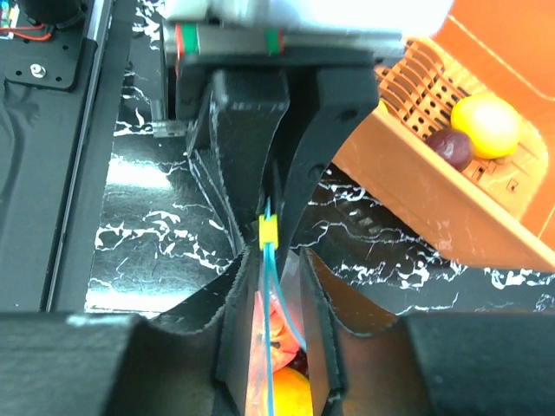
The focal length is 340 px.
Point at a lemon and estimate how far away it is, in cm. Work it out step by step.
Position in the image: (482, 116)
Opposite edges: (467, 97), (512, 154)
Size in pixels = √((512 − 467)² + (154 − 97)²) = 73 px
Real size ≈ 8.6 cm
Distance from the camera = focal length × real size ÷ size in pixels = 340 × 8.6 ÷ 73 = 40.1 cm
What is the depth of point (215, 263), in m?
0.38
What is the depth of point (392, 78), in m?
0.44
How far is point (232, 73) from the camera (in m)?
0.09
